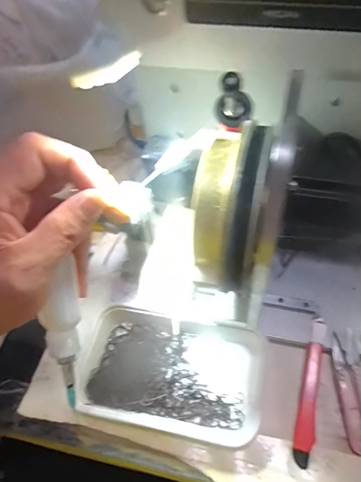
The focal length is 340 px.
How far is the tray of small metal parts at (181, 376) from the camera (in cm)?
32.0
